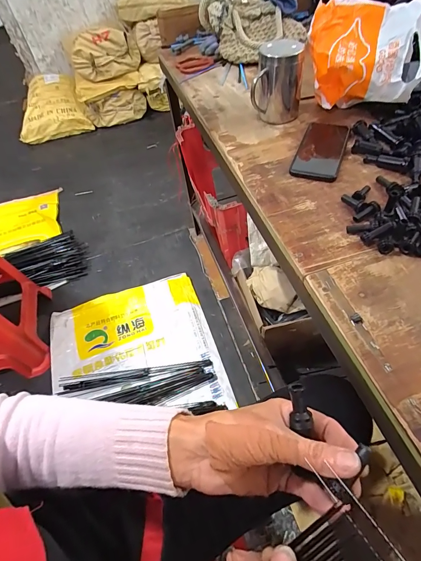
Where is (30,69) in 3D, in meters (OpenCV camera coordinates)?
(-1.178, -1.392, 2.064)

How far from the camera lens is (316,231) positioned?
43.0cm

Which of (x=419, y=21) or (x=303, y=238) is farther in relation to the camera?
(x=419, y=21)

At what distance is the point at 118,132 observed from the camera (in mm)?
2080

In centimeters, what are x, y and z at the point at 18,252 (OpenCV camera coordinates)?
(-85.6, -13.0, 143.9)

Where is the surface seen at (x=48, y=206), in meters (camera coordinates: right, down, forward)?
(-0.822, -0.381, 1.623)

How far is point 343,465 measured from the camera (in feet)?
0.709

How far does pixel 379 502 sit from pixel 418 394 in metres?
0.745

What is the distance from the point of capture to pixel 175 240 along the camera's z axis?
4.672ft

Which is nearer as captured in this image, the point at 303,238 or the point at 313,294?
the point at 313,294

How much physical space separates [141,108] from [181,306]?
4.848 feet

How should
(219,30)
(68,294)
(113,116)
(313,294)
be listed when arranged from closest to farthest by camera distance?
(313,294)
(219,30)
(68,294)
(113,116)

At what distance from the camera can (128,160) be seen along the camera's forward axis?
6.156 feet

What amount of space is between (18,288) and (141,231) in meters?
0.555

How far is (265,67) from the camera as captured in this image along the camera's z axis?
53.3 cm

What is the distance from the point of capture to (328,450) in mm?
227

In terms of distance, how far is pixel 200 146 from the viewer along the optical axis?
1080 mm

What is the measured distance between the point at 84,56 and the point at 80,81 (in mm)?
126

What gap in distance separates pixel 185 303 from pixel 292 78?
2.775ft

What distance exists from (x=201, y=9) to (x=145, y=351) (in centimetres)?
101.8

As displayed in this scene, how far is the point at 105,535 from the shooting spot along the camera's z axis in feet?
1.157

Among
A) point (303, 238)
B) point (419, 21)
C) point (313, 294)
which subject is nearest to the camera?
point (313, 294)

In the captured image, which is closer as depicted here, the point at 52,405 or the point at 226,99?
the point at 52,405
